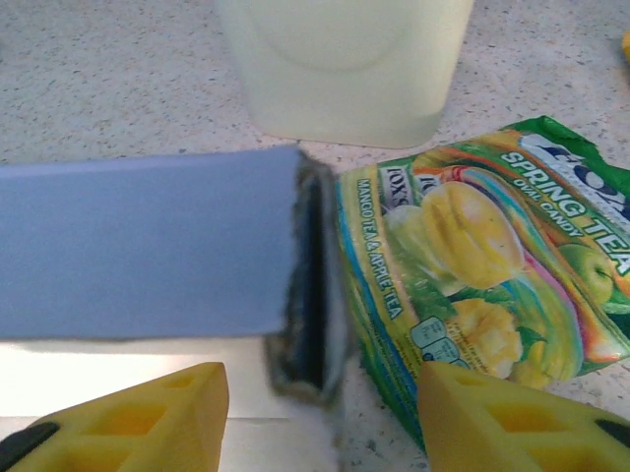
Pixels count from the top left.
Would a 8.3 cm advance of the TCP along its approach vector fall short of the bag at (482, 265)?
No
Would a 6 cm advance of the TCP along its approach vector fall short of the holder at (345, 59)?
Yes
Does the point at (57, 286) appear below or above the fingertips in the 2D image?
In the 2D image, the point at (57, 286) is above the fingertips.
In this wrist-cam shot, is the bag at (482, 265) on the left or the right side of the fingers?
For the bag at (482, 265), it's right.
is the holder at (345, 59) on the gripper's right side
Yes
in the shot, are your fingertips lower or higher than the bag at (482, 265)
In the shot, the fingertips appear lower than the bag at (482, 265).
